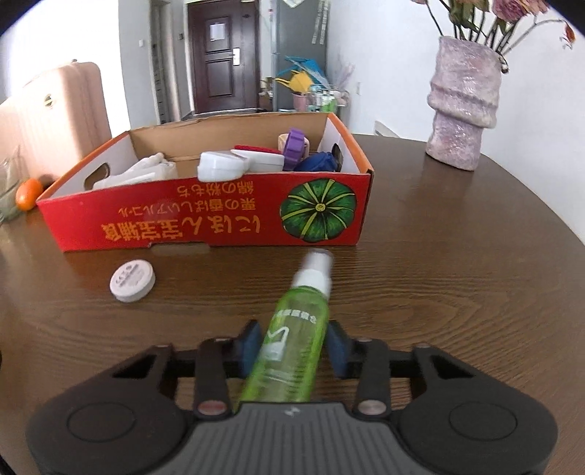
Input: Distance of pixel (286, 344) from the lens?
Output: 0.120 metres
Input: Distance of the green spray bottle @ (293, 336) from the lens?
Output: 0.123 metres
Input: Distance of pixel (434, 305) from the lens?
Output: 0.188 metres
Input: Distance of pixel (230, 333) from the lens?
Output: 0.171 metres
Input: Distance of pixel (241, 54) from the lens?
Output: 3.343 metres
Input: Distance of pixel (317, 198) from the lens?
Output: 0.198 metres
